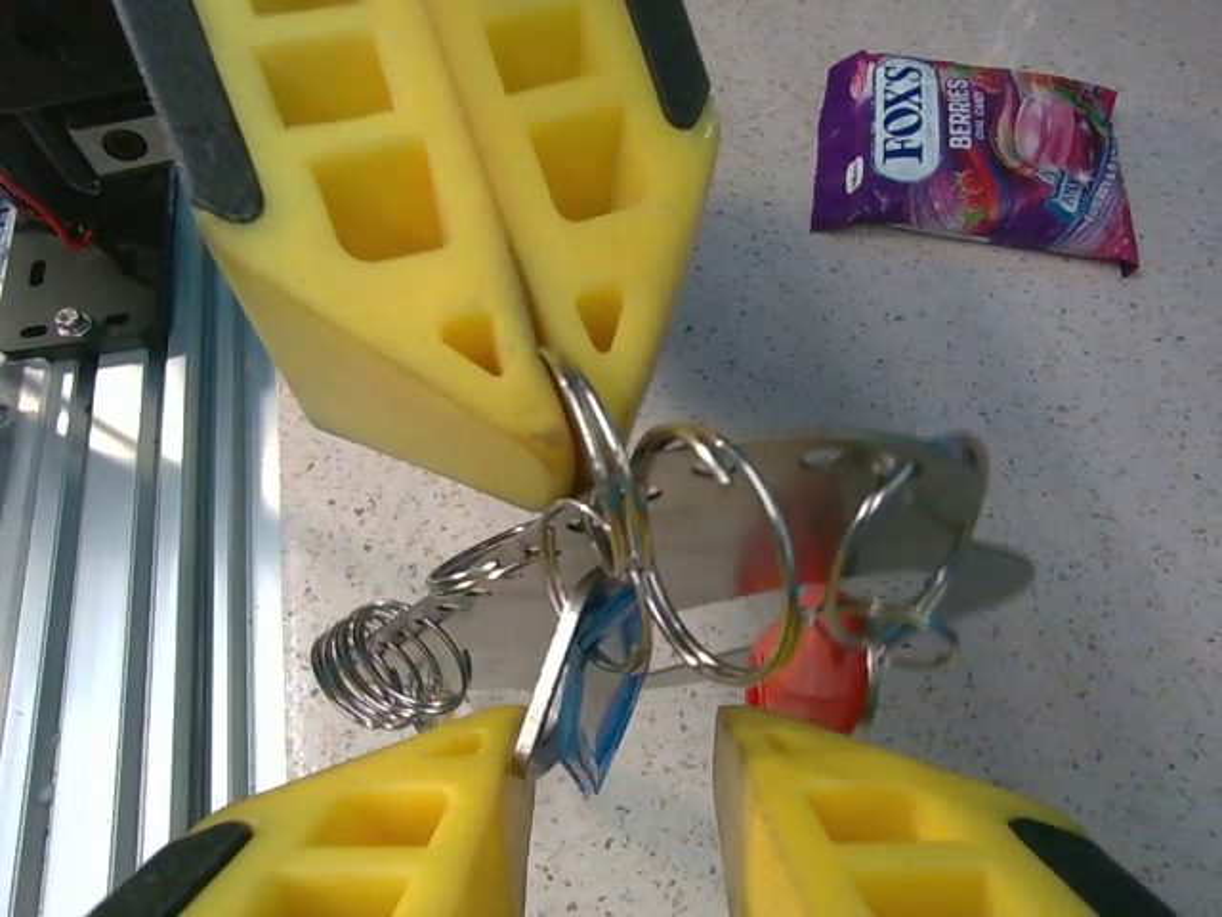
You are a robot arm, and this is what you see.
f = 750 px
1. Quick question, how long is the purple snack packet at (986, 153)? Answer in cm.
15.6
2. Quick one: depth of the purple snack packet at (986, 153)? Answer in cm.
38.1
